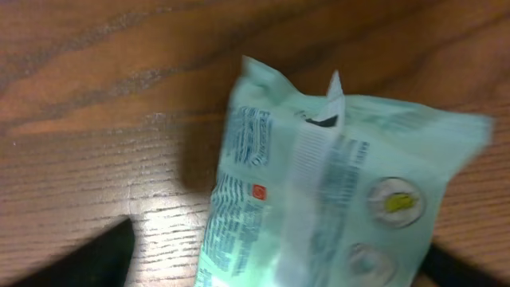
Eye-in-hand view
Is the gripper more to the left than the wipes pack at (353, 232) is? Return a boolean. True
